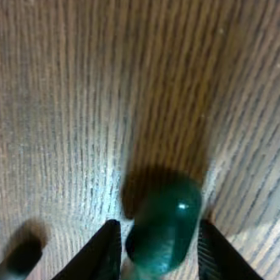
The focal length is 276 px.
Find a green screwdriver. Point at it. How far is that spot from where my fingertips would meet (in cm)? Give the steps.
Where the fingertips would meet: at (158, 233), depth ≈ 9.5 cm
Green screwdriver: at (163, 222), depth ≈ 8.5 cm
Forward = object depth - fingertip depth = 8.5 - 9.5 = -1.0 cm
Right of the fingertips ≈ 0.2 cm
Down from the fingertips ≈ -0.7 cm
Total distance = sqrt(forward^2 + right^2 + down^2) = sqrt((-1.0)^2 + 0.2^2 + (-0.7)^2) = 1.2 cm
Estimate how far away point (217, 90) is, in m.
0.072
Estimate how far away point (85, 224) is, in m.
0.107
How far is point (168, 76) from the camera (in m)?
0.073
